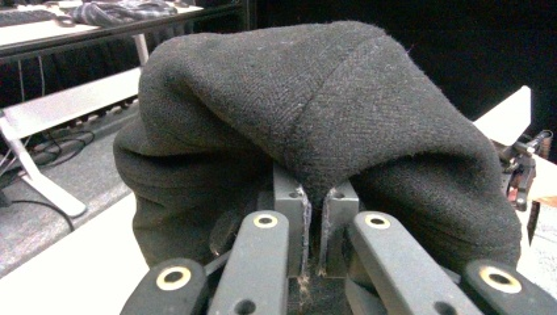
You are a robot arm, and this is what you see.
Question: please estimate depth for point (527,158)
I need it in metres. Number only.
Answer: 0.358

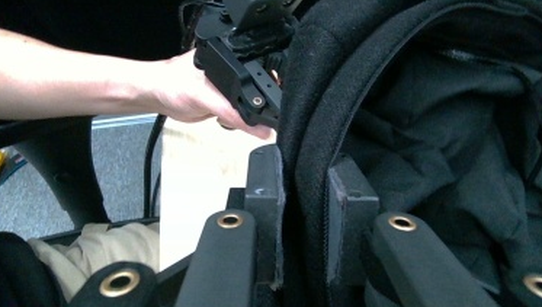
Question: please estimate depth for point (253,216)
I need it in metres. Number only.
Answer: 0.077

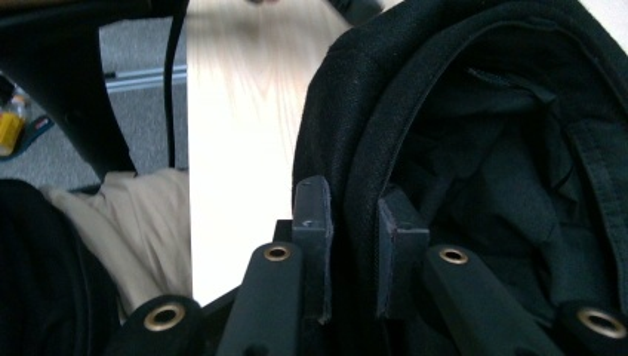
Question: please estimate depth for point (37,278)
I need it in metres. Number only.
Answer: 0.250

